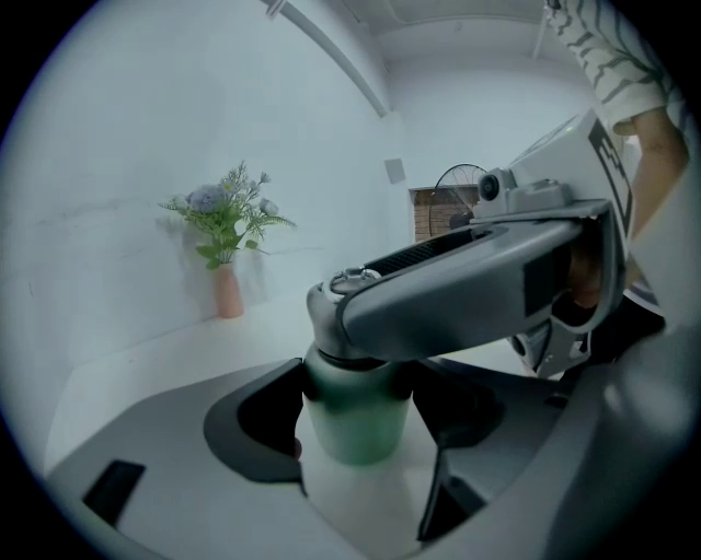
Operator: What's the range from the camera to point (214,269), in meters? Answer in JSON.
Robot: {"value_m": 0.281}
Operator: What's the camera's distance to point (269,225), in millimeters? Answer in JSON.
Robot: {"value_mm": 456}
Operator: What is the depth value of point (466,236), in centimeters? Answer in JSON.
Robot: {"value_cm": 9.9}
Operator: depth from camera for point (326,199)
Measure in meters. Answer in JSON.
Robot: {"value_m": 0.664}
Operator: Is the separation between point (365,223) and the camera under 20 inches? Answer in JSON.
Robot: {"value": false}
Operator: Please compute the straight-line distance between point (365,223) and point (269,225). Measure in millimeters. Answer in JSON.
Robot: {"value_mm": 644}
